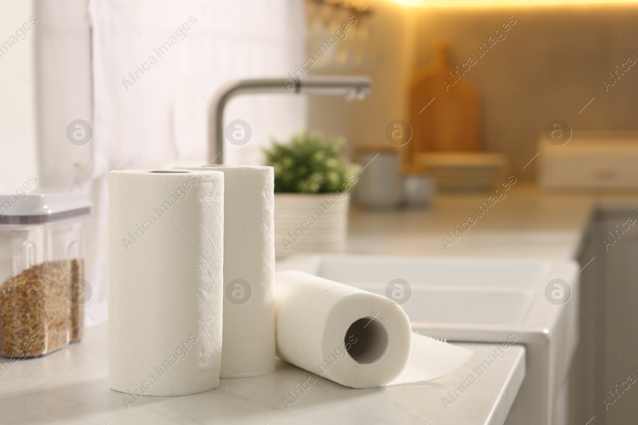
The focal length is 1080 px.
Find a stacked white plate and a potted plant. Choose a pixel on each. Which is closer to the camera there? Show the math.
Stacked white plate: pixel (465, 170), depth ~ 278.8 cm
Potted plant: pixel (311, 194), depth ~ 176.0 cm
Comparison: 176.0 < 278.8
Answer: potted plant
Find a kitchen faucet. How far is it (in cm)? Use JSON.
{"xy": [278, 87], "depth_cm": 155.7}
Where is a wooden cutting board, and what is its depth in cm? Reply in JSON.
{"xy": [442, 109], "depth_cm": 305.4}
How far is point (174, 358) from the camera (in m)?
1.109
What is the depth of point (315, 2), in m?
2.180
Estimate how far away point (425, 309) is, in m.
1.563
